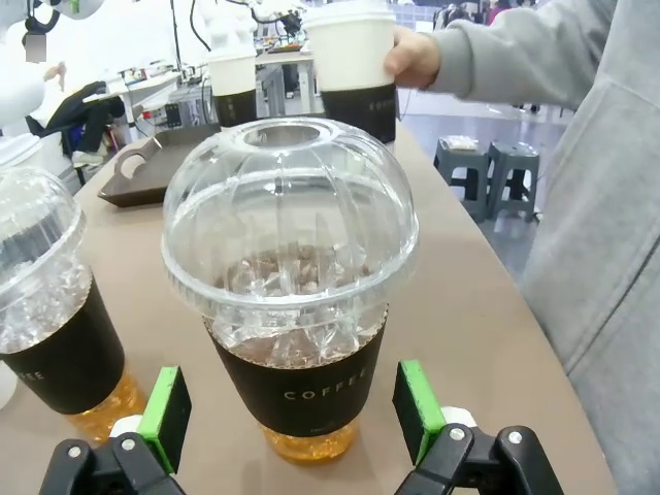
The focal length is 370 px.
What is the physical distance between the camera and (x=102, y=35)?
1.57 m

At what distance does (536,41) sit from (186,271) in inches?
14.44

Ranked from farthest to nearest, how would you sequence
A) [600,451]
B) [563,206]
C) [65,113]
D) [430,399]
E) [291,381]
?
[65,113] > [563,206] > [600,451] > [291,381] > [430,399]

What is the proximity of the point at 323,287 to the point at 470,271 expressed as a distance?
26.6 cm

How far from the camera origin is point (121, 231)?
0.42 m

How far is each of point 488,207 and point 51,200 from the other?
220.7cm

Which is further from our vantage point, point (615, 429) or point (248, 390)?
point (615, 429)

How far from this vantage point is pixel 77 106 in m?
1.98

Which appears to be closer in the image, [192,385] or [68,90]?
[192,385]

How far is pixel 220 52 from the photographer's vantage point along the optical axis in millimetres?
543

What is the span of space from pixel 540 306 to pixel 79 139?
3.09 m

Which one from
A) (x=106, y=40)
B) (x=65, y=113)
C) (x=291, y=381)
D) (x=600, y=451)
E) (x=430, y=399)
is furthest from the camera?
(x=65, y=113)

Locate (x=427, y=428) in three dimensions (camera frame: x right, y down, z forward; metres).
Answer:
(0.026, 0.046, 0.091)

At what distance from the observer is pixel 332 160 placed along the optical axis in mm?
104

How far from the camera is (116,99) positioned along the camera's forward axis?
2268mm

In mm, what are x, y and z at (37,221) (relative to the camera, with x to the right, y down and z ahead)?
(-120, -14, 119)

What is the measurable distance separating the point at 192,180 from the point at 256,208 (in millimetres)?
26

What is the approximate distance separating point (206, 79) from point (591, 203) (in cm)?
226.3

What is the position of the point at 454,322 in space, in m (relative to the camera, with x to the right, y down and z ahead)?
(0.098, 0.052, 0.282)

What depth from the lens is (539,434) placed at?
0.638 ft

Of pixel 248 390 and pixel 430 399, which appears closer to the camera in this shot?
pixel 430 399

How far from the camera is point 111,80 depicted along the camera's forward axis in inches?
69.18

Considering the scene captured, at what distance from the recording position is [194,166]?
0.362ft
